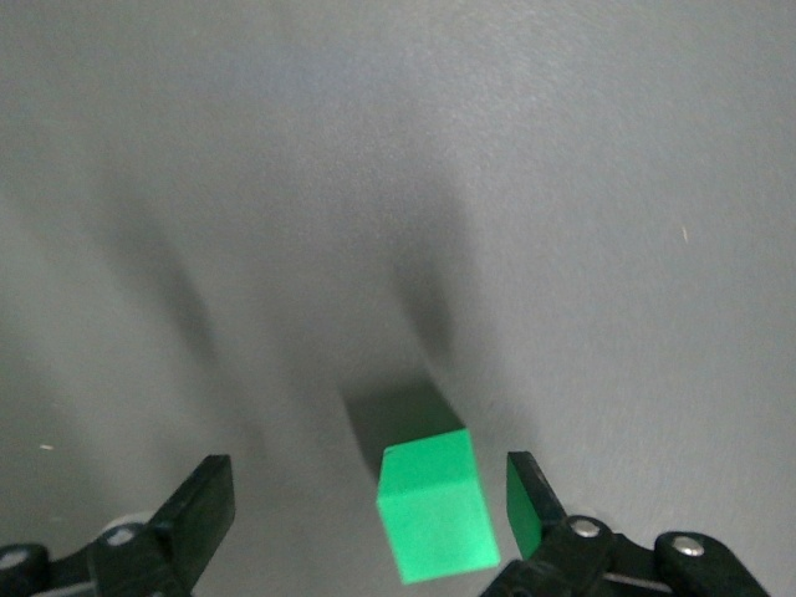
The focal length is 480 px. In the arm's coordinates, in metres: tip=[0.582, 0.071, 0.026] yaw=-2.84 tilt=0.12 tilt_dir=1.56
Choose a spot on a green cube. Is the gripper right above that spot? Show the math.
Green cube: pixel (432, 504)
Going straight down, the gripper lands at: (376, 458)
Offset right in the picture ≈ 0.021 m
Offset up in the picture ≈ -0.006 m
Picture right, in the arm's axes = (cos(yaw), sin(yaw)) = (cos(-2.84), sin(-2.84)) = (-0.955, -0.297)
Picture up, in the arm's axes = (-sin(yaw), cos(yaw)) = (0.297, -0.955)
Move = offset right * picture right + offset up * picture up = 0.021 * (-0.955, -0.297) + (-0.006) * (0.297, -0.955) = (-0.022, -0.001) m
New position = tip + move = (0.582, 0.071) + (-0.022, -0.001) = (0.560, 0.070) m
Distance to move = sqrt((-0.022)^2 + (-0.001)^2) = 0.022 m
Lined up (within 0.02 m)? 0.022 >= 0.02, so no
